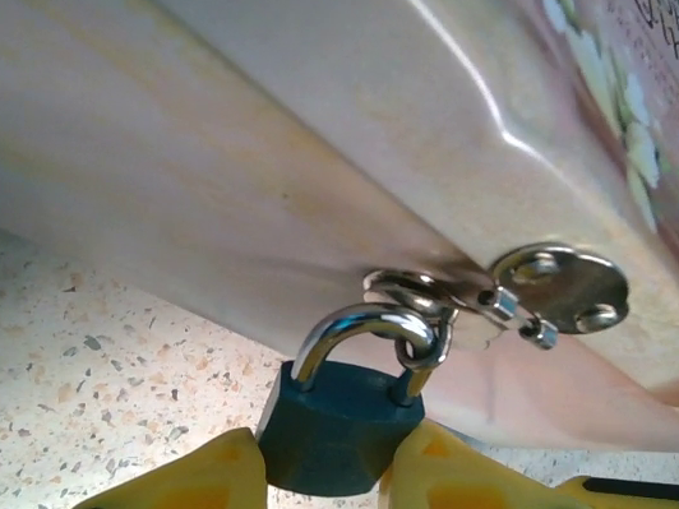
1. How do the table at (40,376) and the hasp at (563,287) compare, which is closer to the camera?
A) the hasp
B) the table
A
2. How far is point (457,10) from where the picture was taken?
A) 0.020 metres
B) 0.010 metres
C) 0.042 metres
D) 0.005 metres
C
3. Which is at a greater distance from the camera, point (677,487) or the padlock at (340,421)?
A) the padlock at (340,421)
B) point (677,487)
B
4. How much distance separates the camera from point (329,366)?
A) 0.148 metres
B) 0.083 metres
B
5. What is the distance between the camera and point (45,345)?
A) 0.215 metres
B) 0.128 metres
B
6. In this image, is point (424,480) over 0.09 metres away from the camera?
A) No
B) Yes
A
7. Find the distance between point (283,456) and the camera.
A) 0.144 metres
B) 0.082 metres
B
8. Give me the range from the camera to point (555,305).
A) 0.019 metres
B) 0.067 metres
C) 0.044 metres
D) 0.029 metres
B
